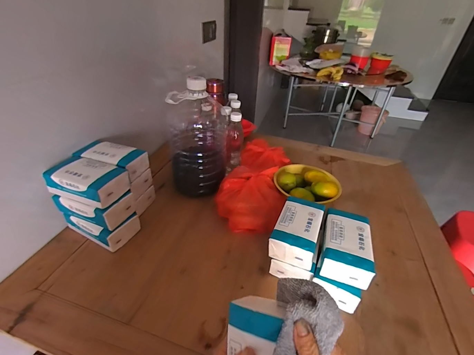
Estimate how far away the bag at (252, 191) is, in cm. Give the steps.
Endpoints: (254, 138), (254, 232)
Real size: about 29.1 cm
Size in pixels = 232 - 138 = 94 px
Focal length: about 250 px
Distance = focal length * real size / size in pixels = 250 * 29.1 / 94 = 77.4 cm
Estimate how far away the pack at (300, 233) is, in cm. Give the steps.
Endpoints: (306, 200), (289, 264)
Real size: about 14.8 cm
Size in pixels = sqrt((306 - 289)^2 + (264 - 200)^2) = 66 px
Distance = focal length * real size / size in pixels = 250 * 14.8 / 66 = 56.1 cm
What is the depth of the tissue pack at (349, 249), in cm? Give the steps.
Endpoints: (346, 212), (346, 284)
Real size: about 15.3 cm
Size in pixels = 284 - 212 = 72 px
Distance = focal length * real size / size in pixels = 250 * 15.3 / 72 = 53.1 cm
